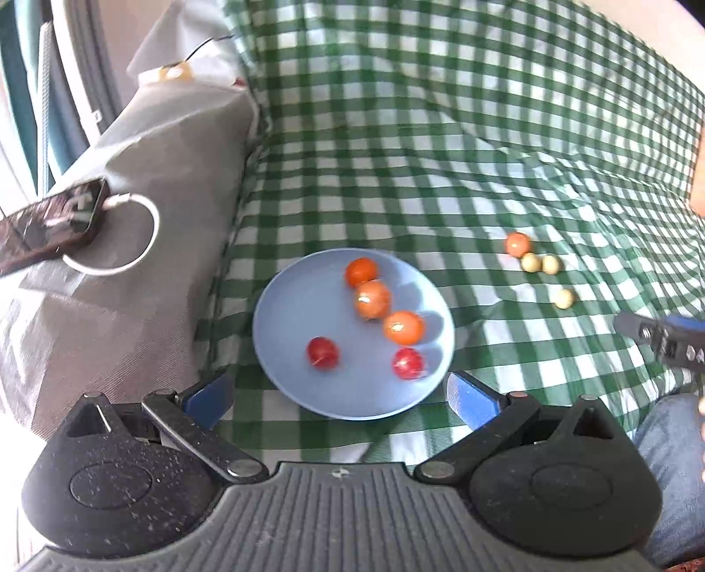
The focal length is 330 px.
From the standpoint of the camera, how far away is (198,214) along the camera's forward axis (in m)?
0.296

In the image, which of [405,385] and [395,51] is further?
[395,51]

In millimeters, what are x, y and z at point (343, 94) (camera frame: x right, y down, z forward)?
(0, -368, 527)

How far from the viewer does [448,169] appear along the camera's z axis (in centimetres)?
52.9

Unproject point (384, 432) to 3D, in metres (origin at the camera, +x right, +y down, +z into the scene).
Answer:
(0.037, 0.123, 0.271)

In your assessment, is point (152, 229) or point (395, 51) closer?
point (152, 229)

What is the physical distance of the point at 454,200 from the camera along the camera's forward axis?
18.68 inches

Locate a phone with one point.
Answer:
(49, 225)

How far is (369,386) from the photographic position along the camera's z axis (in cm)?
28.9

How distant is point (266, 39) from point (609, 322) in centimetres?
72.9

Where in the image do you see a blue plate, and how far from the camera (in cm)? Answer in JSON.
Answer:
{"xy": [291, 317], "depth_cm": 32.5}

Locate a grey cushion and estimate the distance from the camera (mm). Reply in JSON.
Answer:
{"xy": [146, 185], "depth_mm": 242}

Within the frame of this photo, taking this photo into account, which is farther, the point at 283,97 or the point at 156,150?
the point at 283,97

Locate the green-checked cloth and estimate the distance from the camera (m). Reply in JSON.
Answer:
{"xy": [397, 145], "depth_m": 0.552}

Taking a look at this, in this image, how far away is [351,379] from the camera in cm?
29.3

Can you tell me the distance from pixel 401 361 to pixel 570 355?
0.729 ft

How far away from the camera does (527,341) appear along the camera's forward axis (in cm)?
33.1

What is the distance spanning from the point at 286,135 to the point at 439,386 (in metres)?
0.503

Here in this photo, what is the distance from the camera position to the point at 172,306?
0.223m

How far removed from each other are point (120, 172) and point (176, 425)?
0.266 metres

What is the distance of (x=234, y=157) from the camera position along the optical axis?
0.403m
